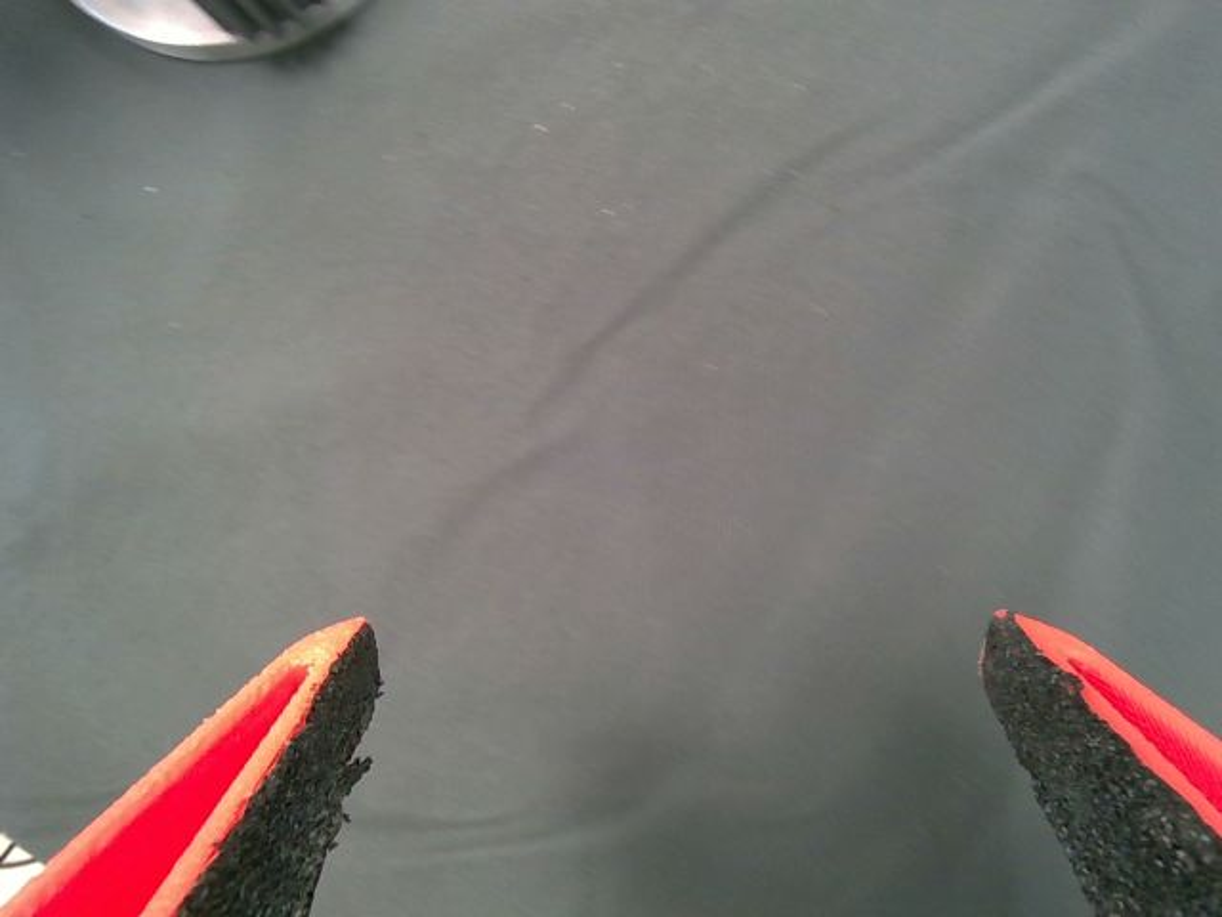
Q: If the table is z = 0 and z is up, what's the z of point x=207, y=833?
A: 132 millimeters.
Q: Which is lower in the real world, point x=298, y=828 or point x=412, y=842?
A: Point x=412, y=842.
